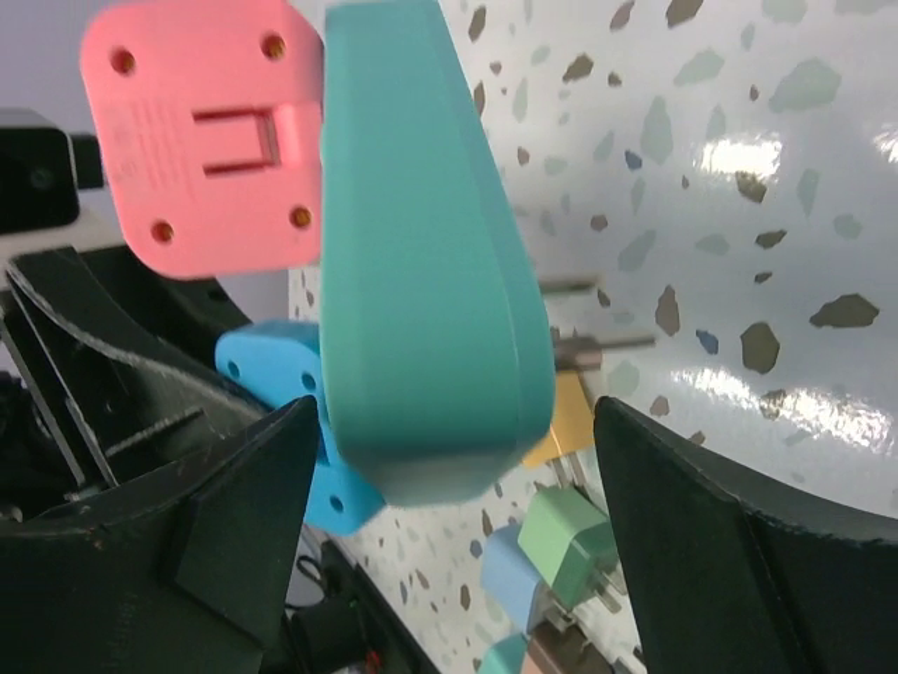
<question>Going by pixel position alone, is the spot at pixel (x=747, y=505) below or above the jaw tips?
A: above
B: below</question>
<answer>B</answer>
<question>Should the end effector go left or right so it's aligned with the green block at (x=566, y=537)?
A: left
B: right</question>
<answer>B</answer>
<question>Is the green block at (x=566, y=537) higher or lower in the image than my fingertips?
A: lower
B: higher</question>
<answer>A</answer>
